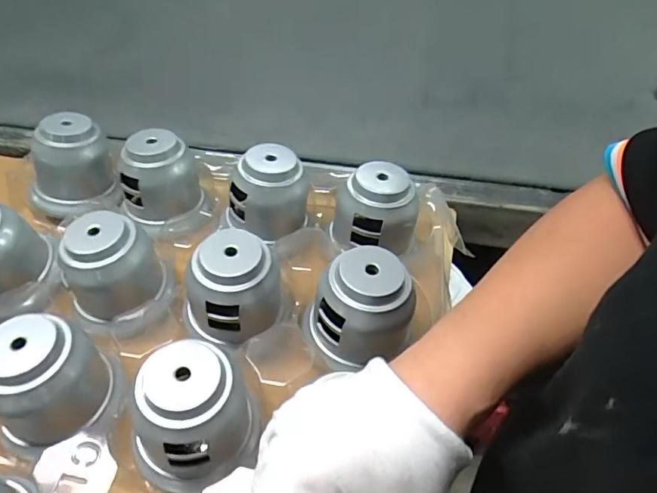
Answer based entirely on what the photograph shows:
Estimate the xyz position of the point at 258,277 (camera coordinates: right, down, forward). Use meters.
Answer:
(-0.052, 0.023, 0.350)

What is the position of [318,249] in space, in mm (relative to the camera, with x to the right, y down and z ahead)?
(-10, 3, 443)

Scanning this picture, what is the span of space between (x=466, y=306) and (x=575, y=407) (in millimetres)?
104

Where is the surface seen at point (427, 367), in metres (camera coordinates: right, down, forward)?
(0.048, 0.059, 0.239)

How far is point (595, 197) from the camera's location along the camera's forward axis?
32.1 centimetres

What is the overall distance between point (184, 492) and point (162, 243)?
0.24m

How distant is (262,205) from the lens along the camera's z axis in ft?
1.42

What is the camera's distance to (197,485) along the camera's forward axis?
311 mm

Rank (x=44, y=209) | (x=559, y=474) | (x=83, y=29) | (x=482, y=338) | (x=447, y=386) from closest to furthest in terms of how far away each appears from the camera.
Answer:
(x=559, y=474) → (x=447, y=386) → (x=482, y=338) → (x=44, y=209) → (x=83, y=29)

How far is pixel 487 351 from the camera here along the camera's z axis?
9.85 inches

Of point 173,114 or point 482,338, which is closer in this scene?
point 482,338

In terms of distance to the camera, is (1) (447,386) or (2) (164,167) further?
(2) (164,167)

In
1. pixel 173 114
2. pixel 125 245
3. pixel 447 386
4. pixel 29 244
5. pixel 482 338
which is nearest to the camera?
pixel 447 386

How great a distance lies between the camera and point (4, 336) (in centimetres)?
29.8

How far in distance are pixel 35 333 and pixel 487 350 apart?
28.0 centimetres

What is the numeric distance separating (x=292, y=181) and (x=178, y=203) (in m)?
0.13

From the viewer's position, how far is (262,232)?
0.46 metres

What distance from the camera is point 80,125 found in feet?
1.54

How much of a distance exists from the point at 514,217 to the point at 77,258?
53.0 cm

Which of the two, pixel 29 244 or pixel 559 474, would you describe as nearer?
pixel 559 474

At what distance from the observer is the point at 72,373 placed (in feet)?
1.04

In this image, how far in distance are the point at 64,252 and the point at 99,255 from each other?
0.03 m

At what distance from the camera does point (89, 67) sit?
0.85m
